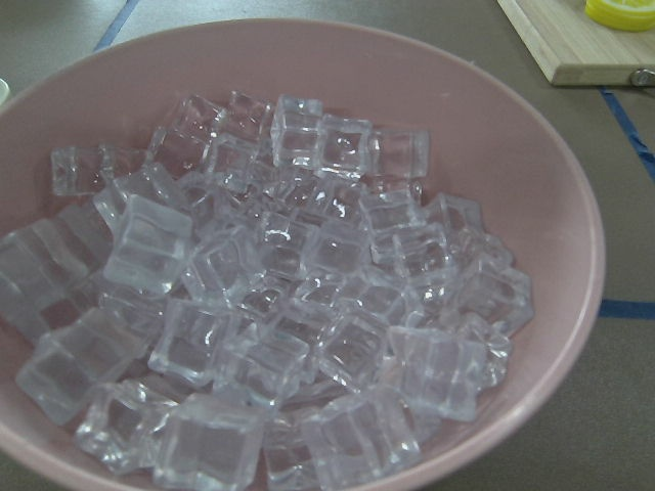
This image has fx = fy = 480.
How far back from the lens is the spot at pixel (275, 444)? 14.2 cm
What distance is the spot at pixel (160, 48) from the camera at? 20.6 cm
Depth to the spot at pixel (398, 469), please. 12.9 cm
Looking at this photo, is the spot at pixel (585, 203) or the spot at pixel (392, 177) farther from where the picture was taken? the spot at pixel (392, 177)
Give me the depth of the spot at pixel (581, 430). 20.0 cm
